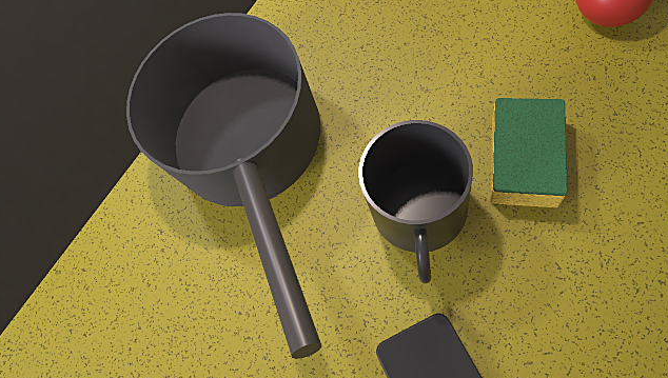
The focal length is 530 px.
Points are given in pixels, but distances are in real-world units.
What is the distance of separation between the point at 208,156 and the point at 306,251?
152 mm

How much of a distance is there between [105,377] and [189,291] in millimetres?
109

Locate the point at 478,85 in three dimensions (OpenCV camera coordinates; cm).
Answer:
(14.6, -10.4, 53.6)

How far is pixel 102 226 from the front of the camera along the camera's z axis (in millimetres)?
559

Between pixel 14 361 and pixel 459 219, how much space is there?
1.486 ft

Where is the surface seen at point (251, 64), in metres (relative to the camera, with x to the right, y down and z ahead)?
(-0.092, -0.138, 0.582)

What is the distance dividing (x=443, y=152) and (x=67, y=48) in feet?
1.96

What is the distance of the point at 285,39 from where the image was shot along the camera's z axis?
48.6 cm

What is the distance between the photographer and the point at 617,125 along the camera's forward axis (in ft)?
1.63

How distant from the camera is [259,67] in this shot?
586 millimetres

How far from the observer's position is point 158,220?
0.55 metres

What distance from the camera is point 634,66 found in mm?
513

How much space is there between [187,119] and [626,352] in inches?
18.48

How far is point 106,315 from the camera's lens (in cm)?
52.3

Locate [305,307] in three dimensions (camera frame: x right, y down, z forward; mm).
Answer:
(-21, 83, 373)

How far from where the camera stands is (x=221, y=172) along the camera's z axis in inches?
17.70

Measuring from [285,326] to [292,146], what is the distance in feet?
0.58

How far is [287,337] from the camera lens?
364 millimetres
